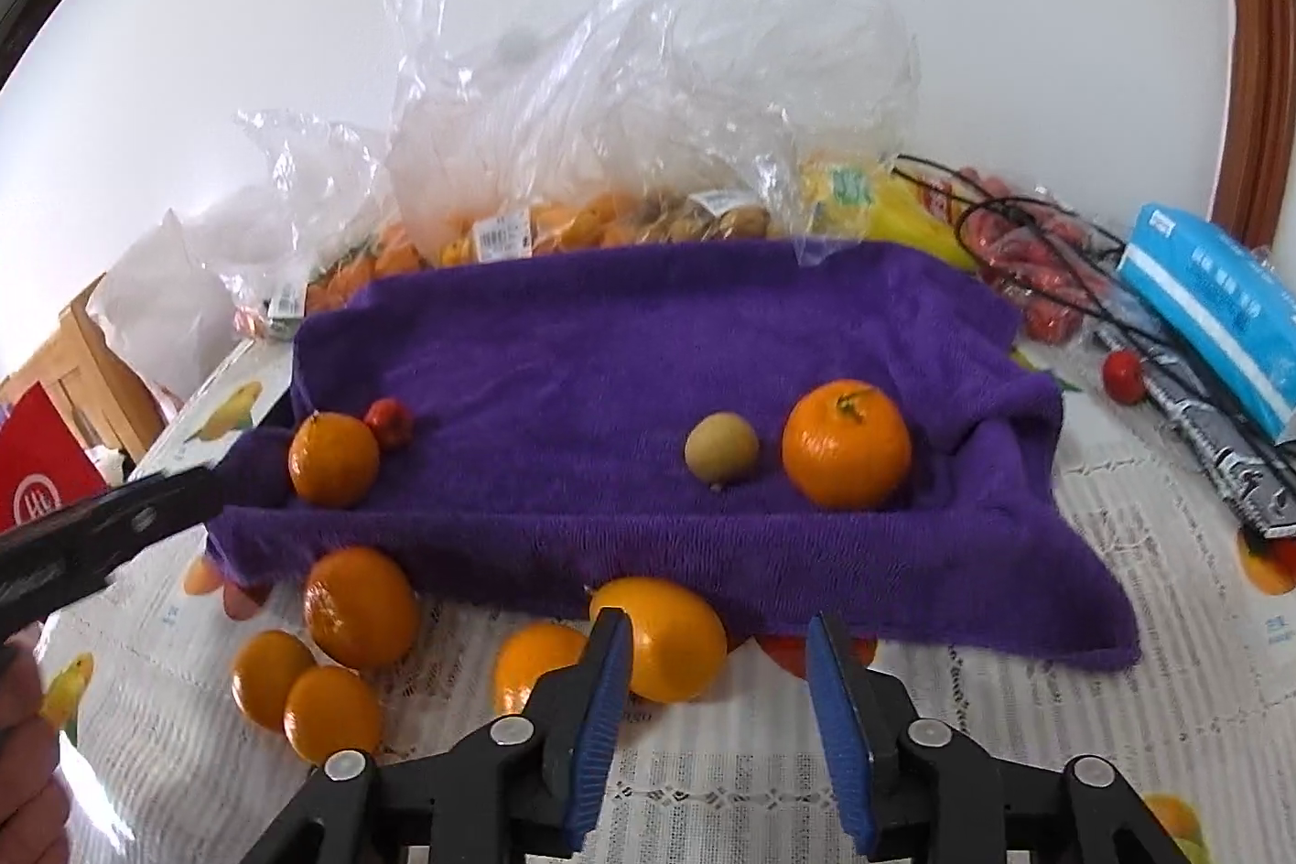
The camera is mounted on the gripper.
Which way would a fan aimed from the small pale yellow-green fruit @ (724, 443) at the small red fruit @ (1120, 369) push the air, left or right as seen by the camera?
Right

With the camera held level facing north, which way from centre lies the small red fruit @ (1120, 369), east or west?
East

